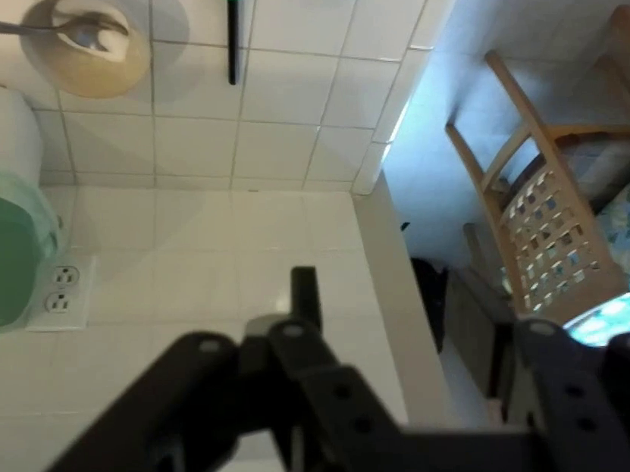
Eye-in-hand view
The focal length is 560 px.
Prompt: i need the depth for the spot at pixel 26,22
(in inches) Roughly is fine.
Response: Roughly 21 inches from the viewpoint.

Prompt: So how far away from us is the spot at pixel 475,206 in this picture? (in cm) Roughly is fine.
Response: Looks like 225 centimeters.

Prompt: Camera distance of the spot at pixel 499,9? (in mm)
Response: It's roughly 1564 millimeters from the lens.

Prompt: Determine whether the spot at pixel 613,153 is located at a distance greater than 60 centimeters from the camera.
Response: yes

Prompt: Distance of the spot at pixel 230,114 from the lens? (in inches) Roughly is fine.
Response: 27 inches, roughly.

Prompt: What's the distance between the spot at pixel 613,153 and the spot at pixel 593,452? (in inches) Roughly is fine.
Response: Looks like 66 inches.

